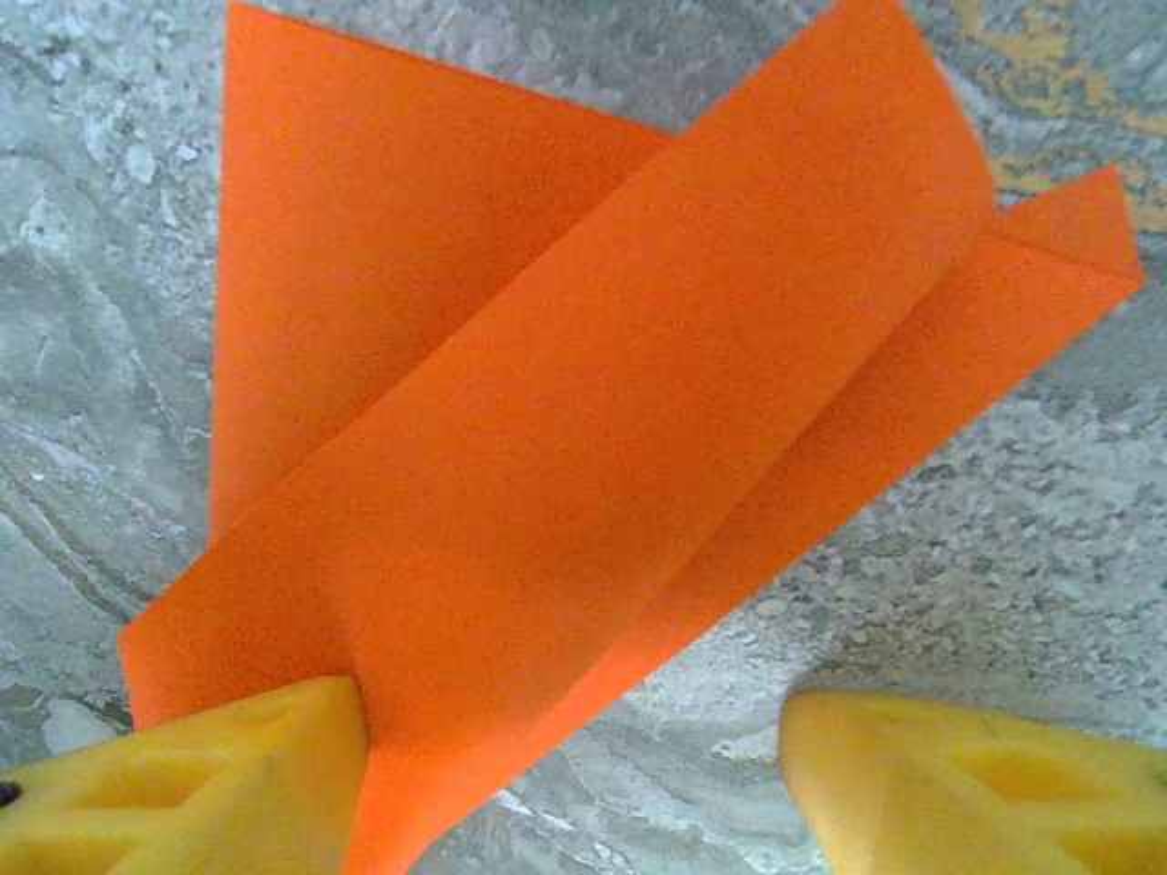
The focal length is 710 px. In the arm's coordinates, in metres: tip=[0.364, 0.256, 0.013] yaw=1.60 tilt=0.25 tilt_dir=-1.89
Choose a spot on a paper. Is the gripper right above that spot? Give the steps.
Paper: pixel (566, 365)
Going straight down, the gripper lands at: (593, 707)
Gap right in the image ≈ 0.000 m
Gap up in the image ≈ 0.049 m
Image right, in the arm's axes = (cos(yaw), sin(yaw)) = (cos(1.60), sin(1.60)) = (-0.029, 1.000)
Image up, in the arm's axes = (-sin(yaw), cos(yaw)) = (-1.000, -0.029)
Move = gap right * image right + gap up * image up = 0.000 * (-0.029, 1.000) + 0.049 * (-1.000, -0.029) = (-0.049, -0.001) m
Target = tip + move = (0.364, 0.256) + (-0.049, -0.001) = (0.315, 0.255) m
Distance to move = sqrt((-0.049)^2 + (-0.001)^2) = 0.049 m
Lined up (within 0.02 m)? 0.049 >= 0.02, so no
